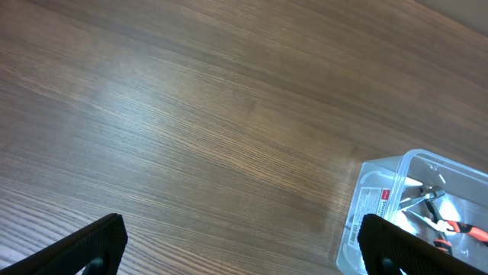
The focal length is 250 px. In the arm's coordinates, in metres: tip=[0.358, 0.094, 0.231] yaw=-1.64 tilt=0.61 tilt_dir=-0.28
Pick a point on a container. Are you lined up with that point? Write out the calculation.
Container: pixel (392, 176)
Where the gripper would land if lowered straight down: (217, 187)
Offset right in the picture ≈ 0.197 m
Offset up in the picture ≈ 0.018 m
Picture right, in the arm's axes = (cos(yaw), sin(yaw)) = (cos(-1.64), sin(-1.64)) = (-0.069, -0.998)
Picture up, in the arm's axes = (-sin(yaw), cos(yaw)) = (0.998, -0.069)
Move = offset right · picture right + offset up · picture up = 0.197 · (-0.069, -0.998) + 0.018 · (0.998, -0.069) = (0.004, -0.198) m
New position = tip + move = (0.358, 0.094) + (0.004, -0.198) = (0.362, -0.104) m
Length of the move = √(0.004² + (-0.198)²) = 0.198 m
Lined up (within 0.02 m)? 0.198 ≥ 0.02, so no
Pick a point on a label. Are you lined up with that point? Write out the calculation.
Label: pixel (374, 198)
Where the gripper would land if lowered straight down: (217, 187)
Offset right in the picture ≈ 0.190 m
Offset up in the picture ≈ -0.010 m
Picture right, in the arm's axes = (cos(yaw), sin(yaw)) = (cos(-1.64), sin(-1.64)) = (-0.069, -0.998)
Picture up, in the arm's axes = (-sin(yaw), cos(yaw)) = (0.998, -0.069)
Move = offset right · picture right + offset up · picture up = 0.190 · (-0.069, -0.998) + (-0.010) · (0.998, -0.069) = (-0.023, -0.189) m
New position = tip + move = (0.358, 0.094) + (-0.023, -0.189) = (0.335, -0.095) m
Length of the move = √((-0.023)² + (-0.189)²) = 0.190 m
Lined up (within 0.02 m)? 0.190 ≥ 0.02, so no
